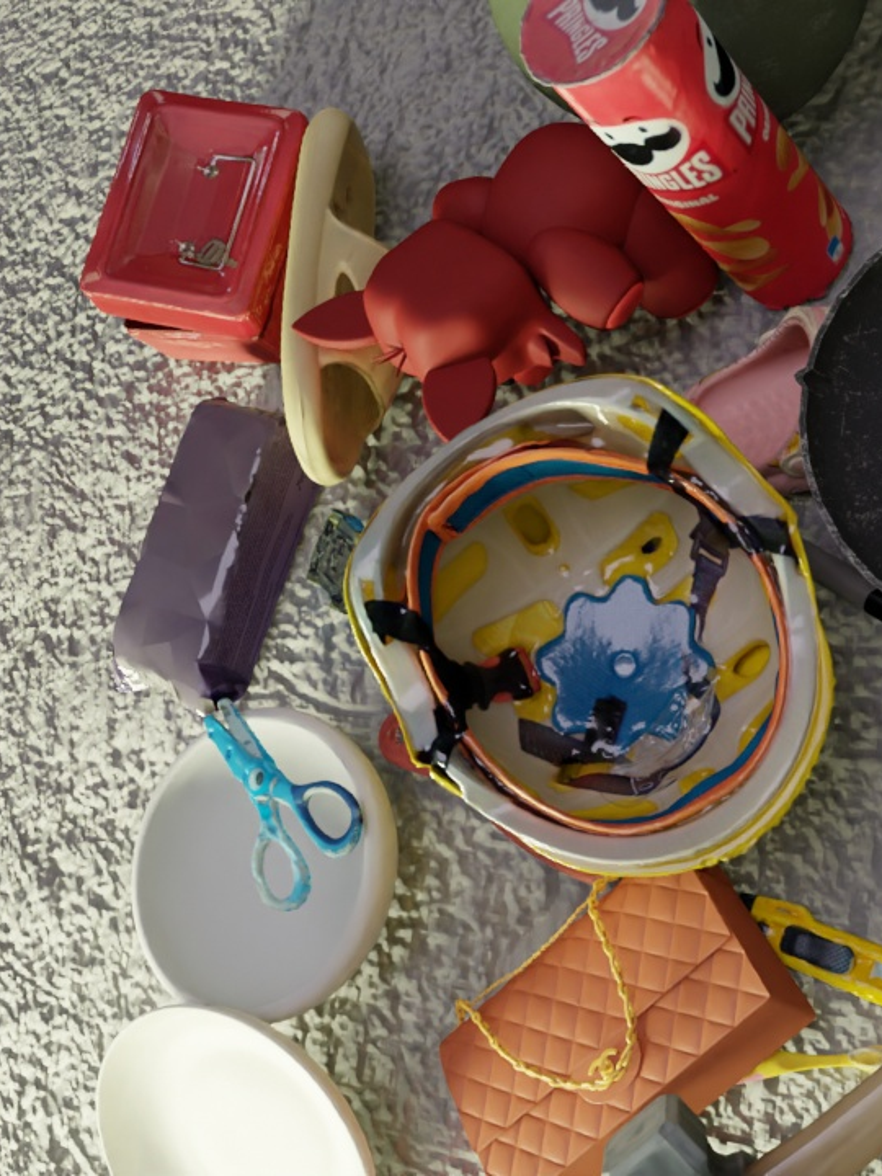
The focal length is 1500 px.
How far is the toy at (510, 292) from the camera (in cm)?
83.1
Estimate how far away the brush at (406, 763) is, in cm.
81.1
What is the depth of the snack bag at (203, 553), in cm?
96.1
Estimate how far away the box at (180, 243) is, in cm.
101.8
